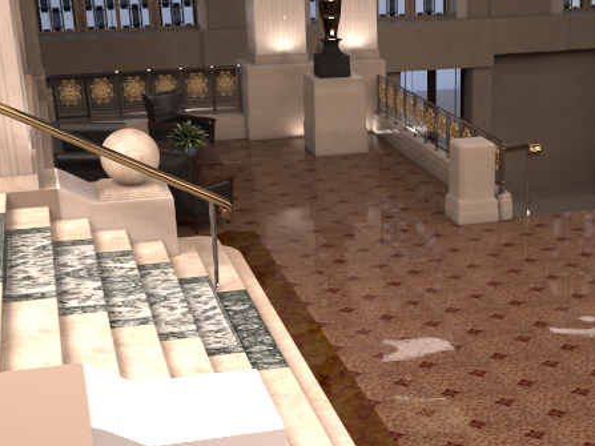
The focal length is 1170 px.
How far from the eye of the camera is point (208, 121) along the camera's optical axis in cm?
1560

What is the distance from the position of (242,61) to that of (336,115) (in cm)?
218

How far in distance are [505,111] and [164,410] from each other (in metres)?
20.1

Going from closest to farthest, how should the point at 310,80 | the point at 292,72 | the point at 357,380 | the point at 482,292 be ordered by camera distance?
the point at 357,380, the point at 482,292, the point at 310,80, the point at 292,72

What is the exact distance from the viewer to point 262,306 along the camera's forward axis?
9.95 meters

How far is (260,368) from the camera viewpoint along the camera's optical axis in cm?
825

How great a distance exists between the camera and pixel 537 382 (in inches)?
321

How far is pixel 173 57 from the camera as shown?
2296 centimetres

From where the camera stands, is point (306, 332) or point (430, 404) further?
point (306, 332)

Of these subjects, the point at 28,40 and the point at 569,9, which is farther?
the point at 569,9

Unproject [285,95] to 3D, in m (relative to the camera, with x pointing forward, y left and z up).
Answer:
(16.64, 0.14, 1.72)

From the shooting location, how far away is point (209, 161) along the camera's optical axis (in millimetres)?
13388

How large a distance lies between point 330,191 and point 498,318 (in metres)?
4.62

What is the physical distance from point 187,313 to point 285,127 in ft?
27.8

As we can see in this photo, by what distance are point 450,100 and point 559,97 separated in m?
2.50

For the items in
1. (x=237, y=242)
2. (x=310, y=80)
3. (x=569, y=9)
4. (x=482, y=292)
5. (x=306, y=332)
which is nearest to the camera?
(x=306, y=332)

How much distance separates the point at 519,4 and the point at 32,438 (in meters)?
20.5

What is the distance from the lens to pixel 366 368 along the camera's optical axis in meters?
8.56

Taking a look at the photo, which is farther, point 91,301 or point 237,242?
point 237,242

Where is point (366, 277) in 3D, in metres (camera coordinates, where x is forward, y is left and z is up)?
(10.62, -0.62, -0.49)

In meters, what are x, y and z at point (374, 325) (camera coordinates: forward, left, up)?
(9.41, -0.62, -0.82)

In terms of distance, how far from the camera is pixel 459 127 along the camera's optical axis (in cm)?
1352

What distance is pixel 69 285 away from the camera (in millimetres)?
8433
